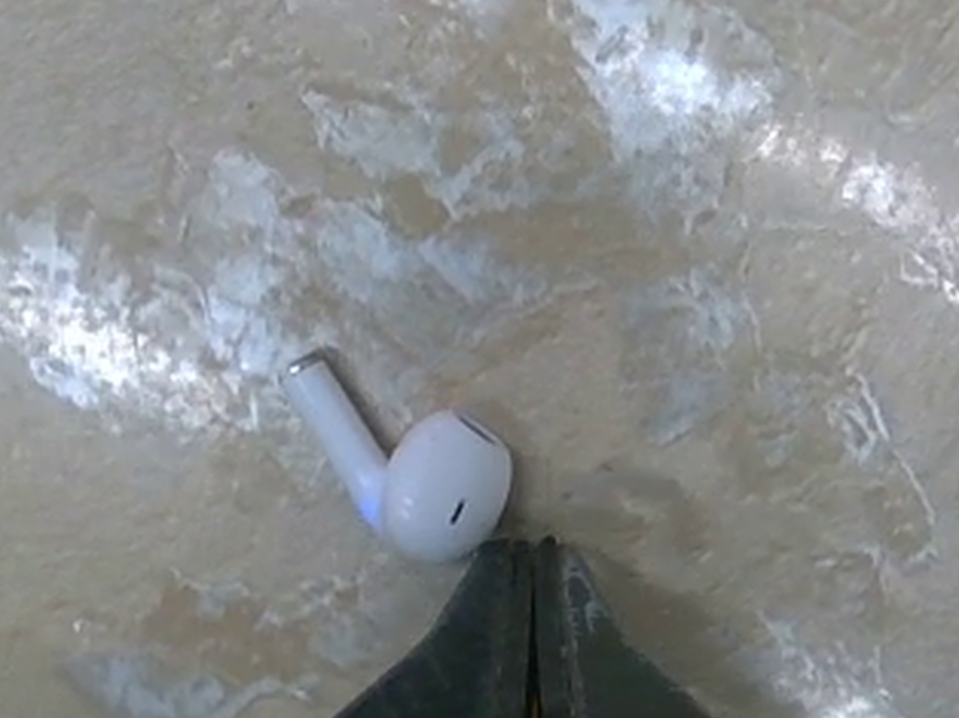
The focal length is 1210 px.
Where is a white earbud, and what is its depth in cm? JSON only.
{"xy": [438, 496], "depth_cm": 14.5}
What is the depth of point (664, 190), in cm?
14.4
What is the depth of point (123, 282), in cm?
14.9
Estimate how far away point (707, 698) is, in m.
0.154
